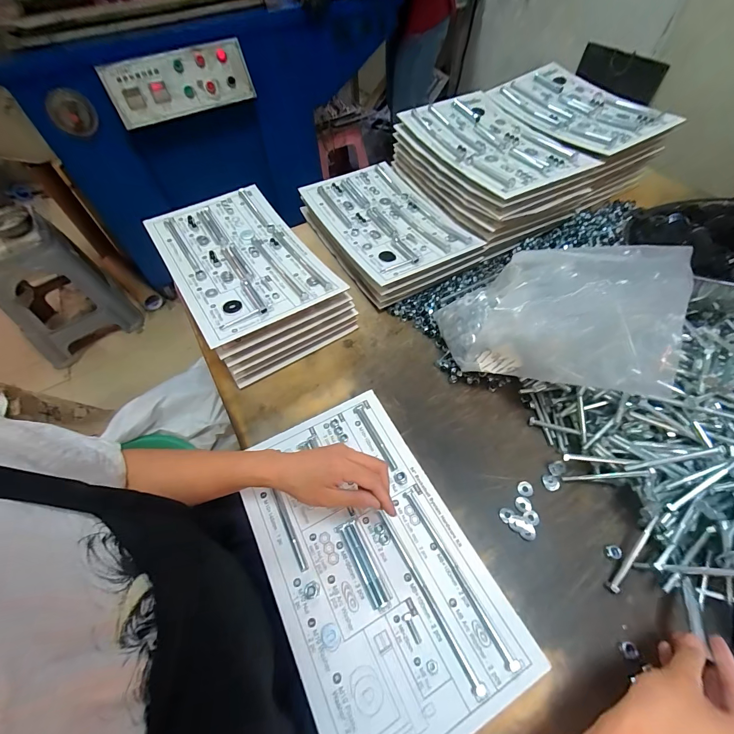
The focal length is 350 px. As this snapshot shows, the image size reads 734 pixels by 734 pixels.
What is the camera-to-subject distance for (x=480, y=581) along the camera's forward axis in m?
0.423

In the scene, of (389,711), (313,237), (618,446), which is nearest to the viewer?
(389,711)

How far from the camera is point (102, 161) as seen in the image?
1.297 metres

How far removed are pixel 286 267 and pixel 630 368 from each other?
566 mm

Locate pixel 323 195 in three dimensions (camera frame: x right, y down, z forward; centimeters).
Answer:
(-10.2, -40.5, 82.2)

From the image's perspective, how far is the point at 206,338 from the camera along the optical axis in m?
0.520

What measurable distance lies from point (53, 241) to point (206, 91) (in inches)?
31.38

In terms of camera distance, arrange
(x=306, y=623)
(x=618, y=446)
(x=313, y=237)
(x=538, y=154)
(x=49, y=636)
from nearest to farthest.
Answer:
(x=49, y=636) → (x=306, y=623) → (x=618, y=446) → (x=538, y=154) → (x=313, y=237)

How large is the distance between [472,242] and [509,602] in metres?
0.596

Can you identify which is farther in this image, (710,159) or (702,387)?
(710,159)

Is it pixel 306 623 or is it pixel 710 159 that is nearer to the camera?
pixel 306 623

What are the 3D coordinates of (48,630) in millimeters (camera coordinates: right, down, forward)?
(-162, 133, 176)

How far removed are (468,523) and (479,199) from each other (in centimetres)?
59.7

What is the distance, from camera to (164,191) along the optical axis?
1.430 metres

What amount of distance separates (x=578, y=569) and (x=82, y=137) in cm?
182.0

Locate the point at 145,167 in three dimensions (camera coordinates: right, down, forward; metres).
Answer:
(-0.850, -0.768, 1.338)

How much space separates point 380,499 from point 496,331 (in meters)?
0.303

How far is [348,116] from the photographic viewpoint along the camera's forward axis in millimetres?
1678

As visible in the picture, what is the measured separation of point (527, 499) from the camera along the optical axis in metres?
0.475

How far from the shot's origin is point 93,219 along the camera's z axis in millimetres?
1666

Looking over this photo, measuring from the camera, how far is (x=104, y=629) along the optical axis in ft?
0.666

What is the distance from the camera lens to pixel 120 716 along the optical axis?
18.5 centimetres

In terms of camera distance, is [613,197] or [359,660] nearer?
[359,660]
